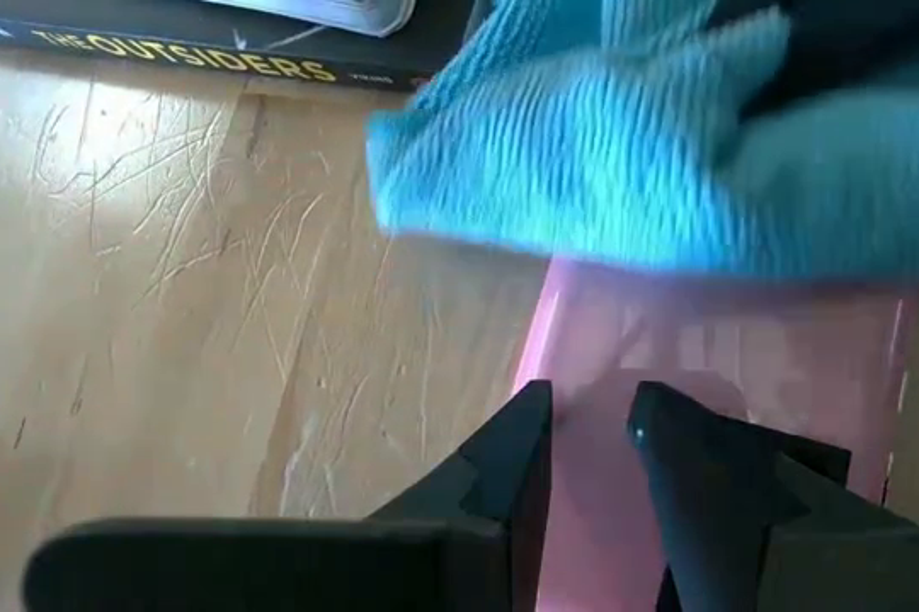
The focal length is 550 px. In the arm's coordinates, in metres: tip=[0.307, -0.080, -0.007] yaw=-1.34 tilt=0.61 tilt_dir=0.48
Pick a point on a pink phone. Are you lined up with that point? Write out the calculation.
Pink phone: at (710, 364)
Spot straight below the gripper: (594, 406)
Gap right in the picture ≈ 0.022 m
Gap up in the picture ≈ 0.008 m
Picture right, in the arm's axes = (cos(yaw), sin(yaw)) = (cos(-1.34), sin(-1.34)) = (0.229, -0.973)
Picture up, in the arm's axes = (-sin(yaw), cos(yaw)) = (0.973, 0.229)
Move = gap right * picture right + gap up * picture up = 0.022 * (0.229, -0.973) + 0.008 * (0.973, 0.229) = (0.013, -0.020) m
Target = tip + move = (0.307, -0.080) + (0.013, -0.020) = (0.320, -0.100) m
Length of the move = sqrt(0.013^2 + (-0.020)^2) = 0.024 m
Lined up (within 0.02 m)? 0.024 >= 0.02, so no
